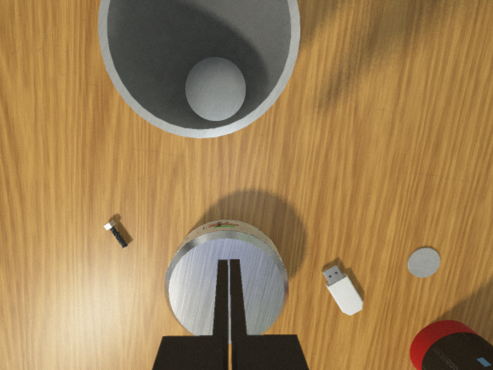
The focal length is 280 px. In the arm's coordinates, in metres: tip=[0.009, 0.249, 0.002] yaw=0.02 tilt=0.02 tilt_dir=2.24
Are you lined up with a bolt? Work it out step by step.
Bolt: at (117, 233)
Where the gripper would land: (230, 209)
Error right in the picture: about -0.085 m
Error up in the picture: about -0.016 m
Picture right, in the arm's axes = (cos(yaw), sin(yaw)) = (cos(0.02), sin(0.02)) = (1.000, 0.020)
Picture up, in the arm's axes = (-sin(yaw), cos(yaw)) = (-0.020, 1.000)
Move = error right * picture right + error up * picture up = -0.085 * (1.000, 0.020) + (-0.016) * (-0.020, 1.000) = (-0.085, -0.018) m
Goal = tip + move = (0.009, 0.249) + (-0.085, -0.018) = (-0.076, 0.231) m
Distance to move = sqrt((-0.085)^2 + (-0.018)^2) = 0.087 m
Lined up (within 0.02 m)? 0.087 >= 0.02, so no
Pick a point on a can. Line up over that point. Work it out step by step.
Can: at (200, 276)
Where the gripper would land: (230, 209)
Error right in the picture: about -0.020 m
Error up in the picture: about -0.037 m
Picture right, in the arm's axes = (cos(yaw), sin(yaw)) = (cos(0.02), sin(0.02)) = (1.000, 0.020)
Picture up, in the arm's axes = (-sin(yaw), cos(yaw)) = (-0.020, 1.000)
Move = error right * picture right + error up * picture up = -0.020 * (1.000, 0.020) + (-0.037) * (-0.020, 1.000) = (-0.019, -0.037) m
Goal = tip + move = (0.009, 0.249) + (-0.019, -0.037) = (-0.010, 0.212) m
Distance to move = sqrt((-0.019)^2 + (-0.037)^2) = 0.042 m
Lined up before the move (within 0.02 m)? 0.042 >= 0.02, so no
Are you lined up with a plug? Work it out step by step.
Plug: at (342, 290)
Where the gripper would land: (230, 209)
Error right in the picture: about 0.086 m
Error up in the picture: about -0.063 m
Picture right, in the arm's axes = (cos(yaw), sin(yaw)) = (cos(0.02), sin(0.02)) = (1.000, 0.020)
Picture up, in the arm's axes = (-sin(yaw), cos(yaw)) = (-0.020, 1.000)
Move = error right * picture right + error up * picture up = 0.086 * (1.000, 0.020) + (-0.063) * (-0.020, 1.000) = (0.087, -0.061) m
Goal = tip + move = (0.009, 0.249) + (0.087, -0.061) = (0.096, 0.188) m
Distance to move = sqrt(0.087^2 + (-0.061)^2) = 0.106 m
Lined up (within 0.02 m)? 0.106 >= 0.02, so no
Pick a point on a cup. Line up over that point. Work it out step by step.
Cup: at (199, 60)
Where the gripper would land: (230, 209)
Error right in the picture: about -0.018 m
Error up in the picture: about 0.103 m
Picture right, in the arm's axes = (cos(yaw), sin(yaw)) = (cos(0.02), sin(0.02)) = (1.000, 0.020)
Picture up, in the arm's axes = (-sin(yaw), cos(yaw)) = (-0.020, 1.000)
Move = error right * picture right + error up * picture up = -0.018 * (1.000, 0.020) + 0.103 * (-0.020, 1.000) = (-0.020, 0.103) m
Goal = tip + move = (0.009, 0.249) + (-0.020, 0.103) = (-0.011, 0.352) m
Distance to move = sqrt((-0.020)^2 + 0.103^2) = 0.105 m
Lined up before the move (within 0.02 m)? 0.105 >= 0.02, so no
